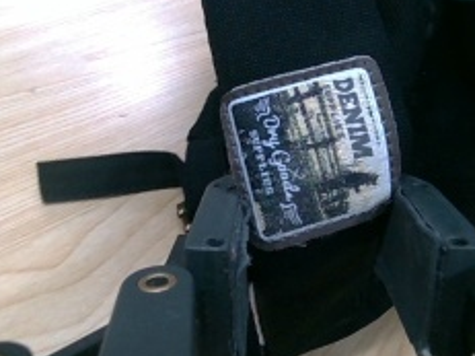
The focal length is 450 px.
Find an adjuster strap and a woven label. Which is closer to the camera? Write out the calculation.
Adjuster strap: at (107, 175), depth ≈ 19.1 cm
Woven label: at (311, 149), depth ≈ 7.6 cm
Comparison: 7.6 < 19.1
Closer: woven label
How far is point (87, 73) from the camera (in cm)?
23.3
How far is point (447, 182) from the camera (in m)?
0.118
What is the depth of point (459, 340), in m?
0.073
